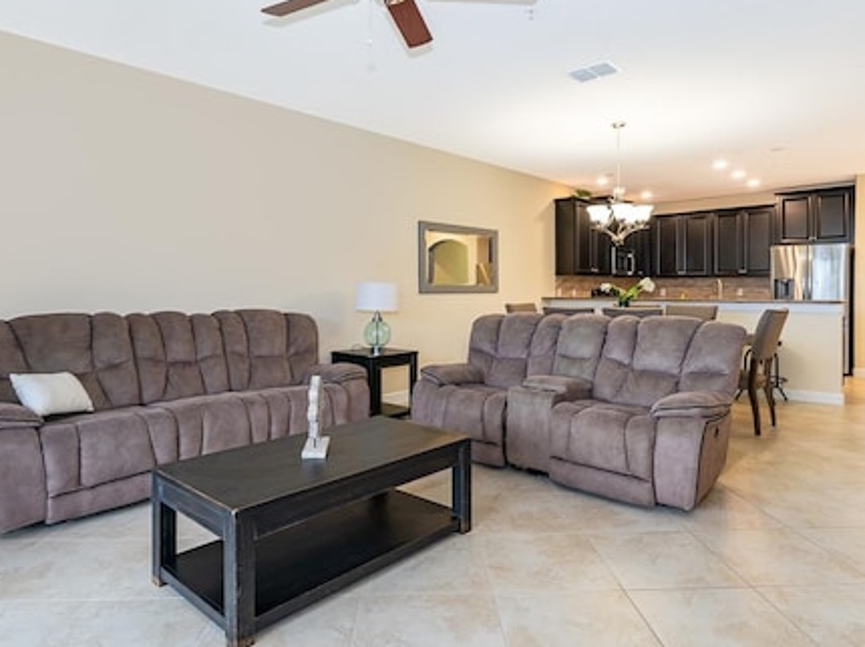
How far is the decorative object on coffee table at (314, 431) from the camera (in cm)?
249.6
